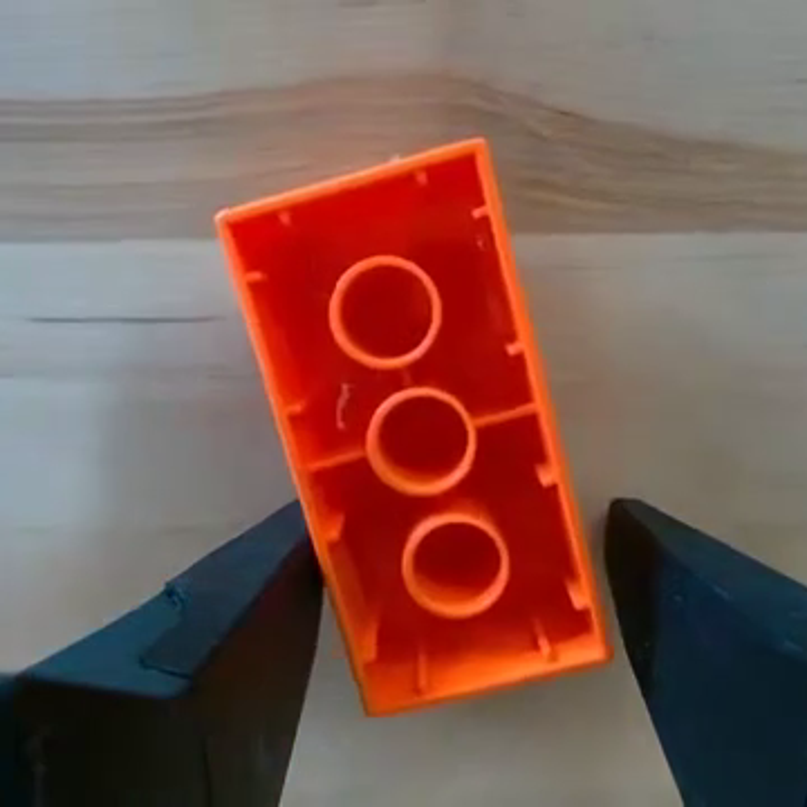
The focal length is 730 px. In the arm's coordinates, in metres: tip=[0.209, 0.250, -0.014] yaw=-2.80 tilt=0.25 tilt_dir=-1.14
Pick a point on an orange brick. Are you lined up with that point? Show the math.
Orange brick: at (420, 483)
Where the gripper would land: (480, 536)
Offset right in the image ≈ -0.009 m
Offset up in the image ≈ 0.012 m
Image right, in the arm's axes = (cos(yaw), sin(yaw)) = (cos(-2.80), sin(-2.80)) = (-0.942, -0.335)
Image up, in the arm's axes = (-sin(yaw), cos(yaw)) = (0.335, -0.942)
Move = offset right × image right + offset up × image up = -0.009 × (-0.942, -0.335) + 0.012 × (0.335, -0.942) = (0.012, -0.008) m
Target = tip + move = (0.209, 0.250) + (0.012, -0.008) = (0.221, 0.242) m
Length of the move = √(0.012² + (-0.008)²) = 0.014 m
Lined up (within 0.02 m)? 0.014 < 0.02, so yes
